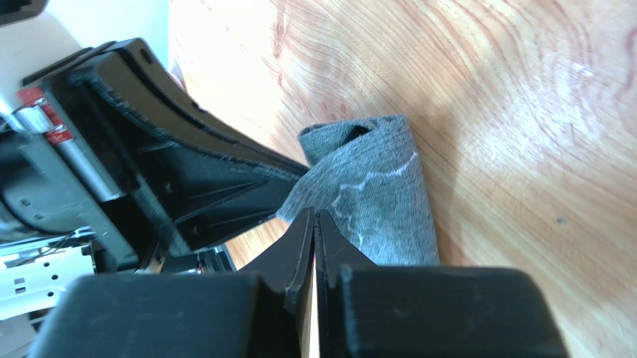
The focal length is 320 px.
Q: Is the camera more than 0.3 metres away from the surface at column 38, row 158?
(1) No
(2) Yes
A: 1
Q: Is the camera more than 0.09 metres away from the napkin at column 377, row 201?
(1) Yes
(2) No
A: 1
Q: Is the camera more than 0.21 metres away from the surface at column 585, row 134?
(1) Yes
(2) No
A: 2
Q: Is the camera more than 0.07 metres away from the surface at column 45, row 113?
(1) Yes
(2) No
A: 1
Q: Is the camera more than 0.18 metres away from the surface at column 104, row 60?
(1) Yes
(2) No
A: 2
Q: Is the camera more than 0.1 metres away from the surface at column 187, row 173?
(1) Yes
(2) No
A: 1
